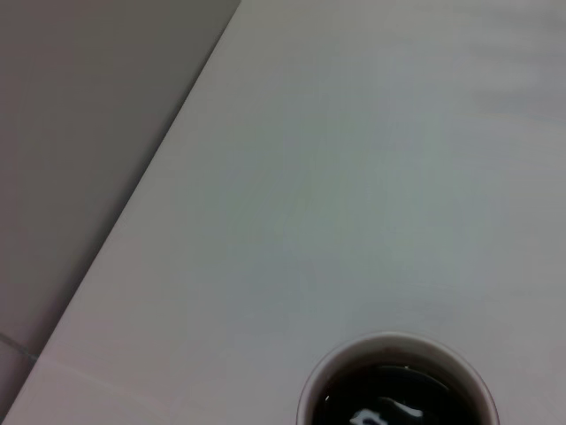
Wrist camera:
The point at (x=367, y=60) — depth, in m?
I'd estimate 0.46 meters.
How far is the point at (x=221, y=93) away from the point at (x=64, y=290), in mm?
Roughly 209 millimeters in a straight line.
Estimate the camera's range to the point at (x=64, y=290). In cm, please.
Roughly 38 centimeters from the viewpoint.
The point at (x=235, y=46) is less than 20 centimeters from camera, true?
No.
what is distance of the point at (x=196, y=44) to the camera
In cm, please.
48 centimeters, roughly.
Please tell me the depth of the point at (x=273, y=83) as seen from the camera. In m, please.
The depth is 0.47 meters.
